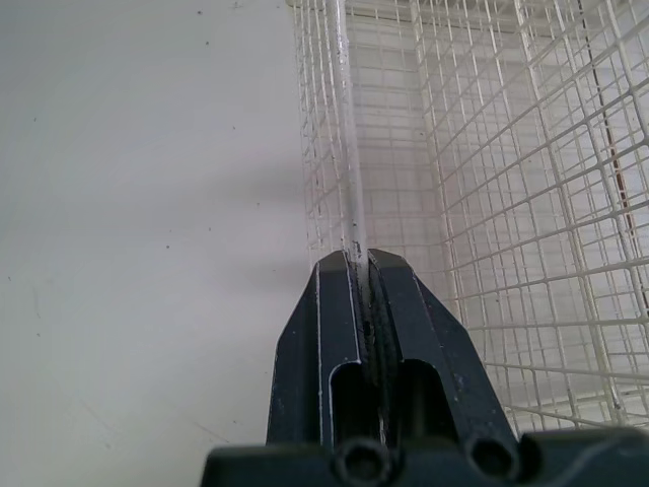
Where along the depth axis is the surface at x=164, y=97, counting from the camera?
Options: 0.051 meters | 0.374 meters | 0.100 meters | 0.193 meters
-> 0.193 meters
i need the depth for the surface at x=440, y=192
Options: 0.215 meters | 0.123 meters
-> 0.215 meters
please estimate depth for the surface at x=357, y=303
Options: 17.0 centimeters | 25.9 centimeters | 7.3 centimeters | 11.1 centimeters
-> 7.3 centimeters
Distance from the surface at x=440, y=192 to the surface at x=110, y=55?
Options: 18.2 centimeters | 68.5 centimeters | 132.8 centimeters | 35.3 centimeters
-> 18.2 centimeters
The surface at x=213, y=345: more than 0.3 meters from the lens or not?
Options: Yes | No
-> No
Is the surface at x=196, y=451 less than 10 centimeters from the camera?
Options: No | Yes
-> No
